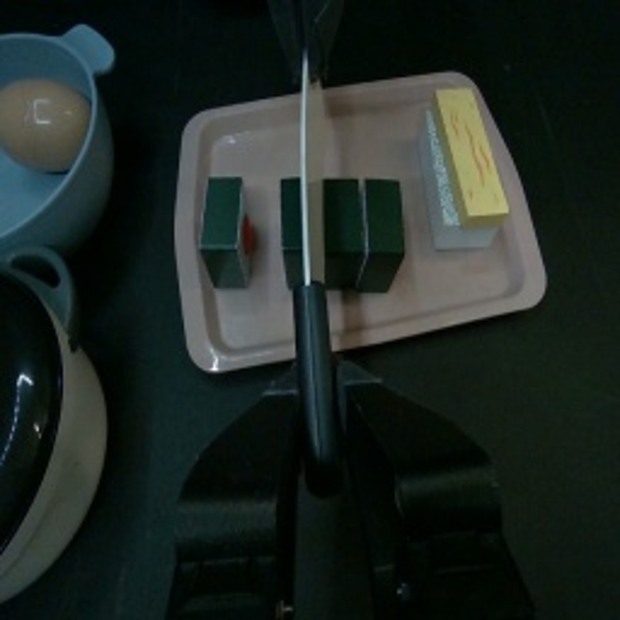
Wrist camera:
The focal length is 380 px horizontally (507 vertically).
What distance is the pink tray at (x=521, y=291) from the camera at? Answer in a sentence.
In this image, the depth of the pink tray at (x=521, y=291) is roughly 22.8 centimetres.
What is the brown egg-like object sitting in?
A light blue pot or bowl
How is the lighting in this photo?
Dim and dark
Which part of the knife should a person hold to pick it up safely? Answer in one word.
Handle
